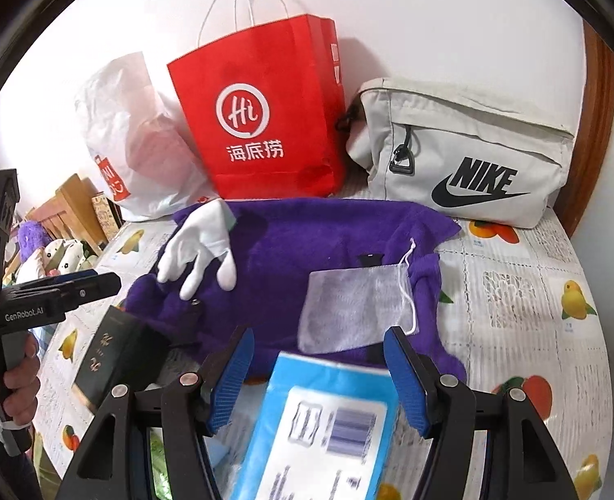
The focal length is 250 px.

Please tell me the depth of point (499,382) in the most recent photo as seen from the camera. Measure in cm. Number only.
15.7
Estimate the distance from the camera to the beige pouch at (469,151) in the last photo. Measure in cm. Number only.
24.2
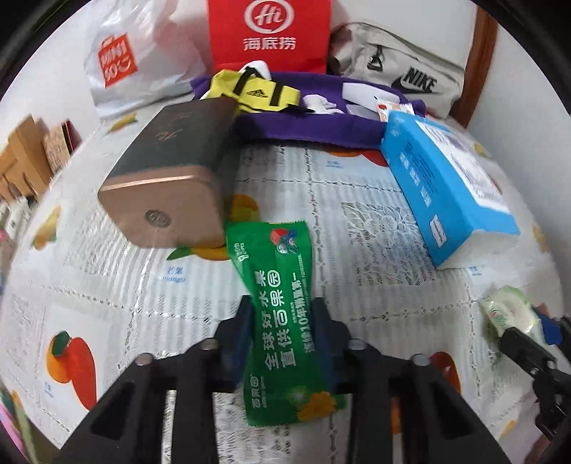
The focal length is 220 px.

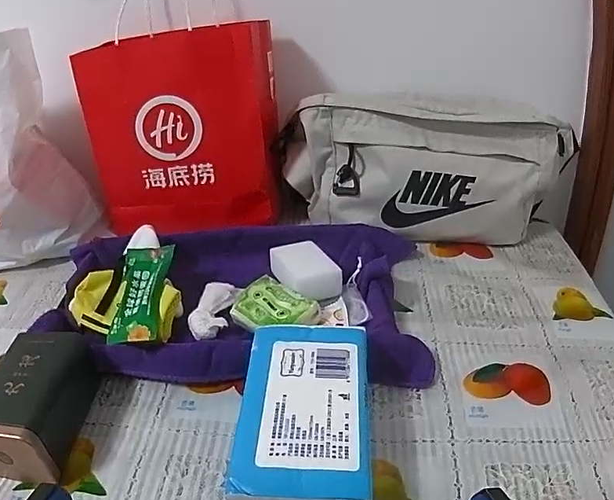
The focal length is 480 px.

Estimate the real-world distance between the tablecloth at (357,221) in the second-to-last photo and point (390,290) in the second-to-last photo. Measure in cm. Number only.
6.0
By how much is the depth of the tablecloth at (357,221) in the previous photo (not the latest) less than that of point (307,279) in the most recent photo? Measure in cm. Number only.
30.5
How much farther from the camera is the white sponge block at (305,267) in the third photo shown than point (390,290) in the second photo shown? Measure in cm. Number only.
34.8
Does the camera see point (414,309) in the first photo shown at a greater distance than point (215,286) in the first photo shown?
No
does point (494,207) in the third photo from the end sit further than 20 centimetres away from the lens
Yes
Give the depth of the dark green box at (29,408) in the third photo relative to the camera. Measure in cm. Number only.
30.7
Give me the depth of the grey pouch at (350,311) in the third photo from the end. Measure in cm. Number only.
22.4
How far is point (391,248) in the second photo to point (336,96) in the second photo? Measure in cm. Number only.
29.7
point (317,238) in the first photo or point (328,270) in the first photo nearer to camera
point (328,270) in the first photo
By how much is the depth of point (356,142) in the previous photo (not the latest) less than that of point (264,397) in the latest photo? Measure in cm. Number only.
11.7
